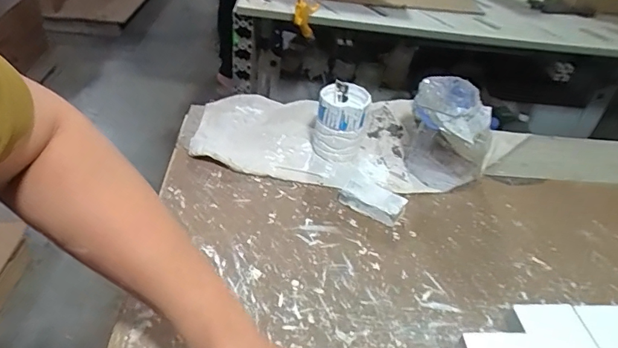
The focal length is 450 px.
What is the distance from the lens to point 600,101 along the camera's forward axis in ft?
5.012

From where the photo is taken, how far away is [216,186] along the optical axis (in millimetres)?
551

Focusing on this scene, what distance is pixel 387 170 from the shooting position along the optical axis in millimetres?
612

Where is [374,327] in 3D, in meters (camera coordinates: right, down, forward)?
(0.061, 0.141, 0.418)

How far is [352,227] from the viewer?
1.700 feet

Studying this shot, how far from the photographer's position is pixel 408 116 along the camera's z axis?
26.97 inches

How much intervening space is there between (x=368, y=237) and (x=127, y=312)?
25.6cm

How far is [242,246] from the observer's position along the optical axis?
1.564 feet

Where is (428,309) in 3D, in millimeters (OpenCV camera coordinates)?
(116, 132, 440)

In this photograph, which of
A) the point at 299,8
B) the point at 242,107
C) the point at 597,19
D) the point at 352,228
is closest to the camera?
the point at 352,228

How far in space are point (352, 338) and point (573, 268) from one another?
0.922 ft

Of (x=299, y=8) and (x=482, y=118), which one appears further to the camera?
(x=299, y=8)

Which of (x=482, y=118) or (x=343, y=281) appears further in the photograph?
(x=482, y=118)

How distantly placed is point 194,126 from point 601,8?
1224 mm

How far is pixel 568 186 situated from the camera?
620 mm

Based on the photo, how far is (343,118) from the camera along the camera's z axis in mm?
574

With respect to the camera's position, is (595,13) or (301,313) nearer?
(301,313)

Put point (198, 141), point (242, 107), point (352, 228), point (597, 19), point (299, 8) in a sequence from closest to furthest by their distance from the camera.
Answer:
point (352, 228) < point (198, 141) < point (242, 107) < point (299, 8) < point (597, 19)

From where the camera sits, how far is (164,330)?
39.2 centimetres

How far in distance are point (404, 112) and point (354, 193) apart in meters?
0.212

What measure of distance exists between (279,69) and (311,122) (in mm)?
1066

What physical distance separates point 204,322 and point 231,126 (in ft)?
1.306

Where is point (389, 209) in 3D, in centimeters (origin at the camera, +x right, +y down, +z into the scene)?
(9.3, 4.1, 52.1)
